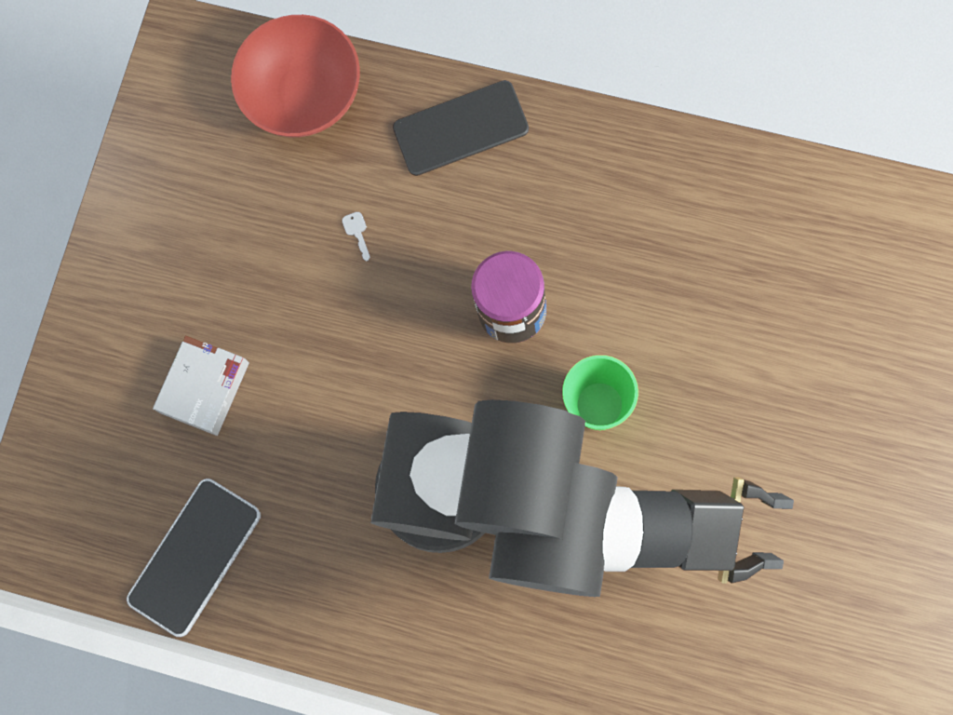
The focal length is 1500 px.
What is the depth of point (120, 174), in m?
1.70
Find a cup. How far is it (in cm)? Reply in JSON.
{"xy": [600, 391], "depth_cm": 160.1}
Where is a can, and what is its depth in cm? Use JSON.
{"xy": [509, 296], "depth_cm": 152.1}
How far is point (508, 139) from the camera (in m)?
1.67
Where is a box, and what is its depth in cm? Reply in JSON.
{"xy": [201, 385], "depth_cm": 160.9}
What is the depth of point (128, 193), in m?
1.69
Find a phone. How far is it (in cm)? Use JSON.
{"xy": [194, 558], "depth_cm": 159.0}
